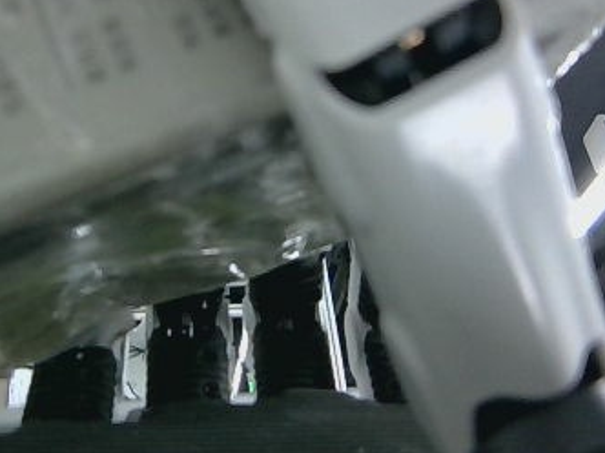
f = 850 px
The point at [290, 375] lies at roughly 7.1 inches from the camera.
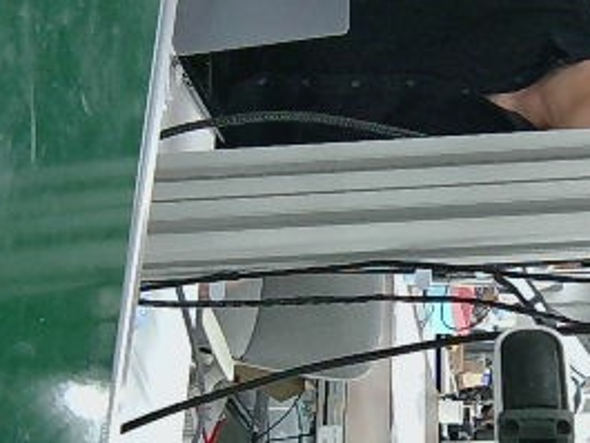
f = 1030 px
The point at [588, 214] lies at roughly 19.9 inches from the camera.
